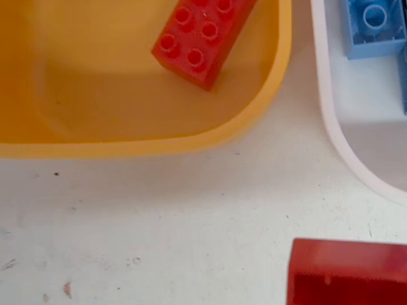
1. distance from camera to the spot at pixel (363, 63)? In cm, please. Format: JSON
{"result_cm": 21.4}
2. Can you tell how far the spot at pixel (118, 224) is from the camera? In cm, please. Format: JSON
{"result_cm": 24.2}
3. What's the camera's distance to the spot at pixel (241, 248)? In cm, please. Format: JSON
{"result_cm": 22.3}
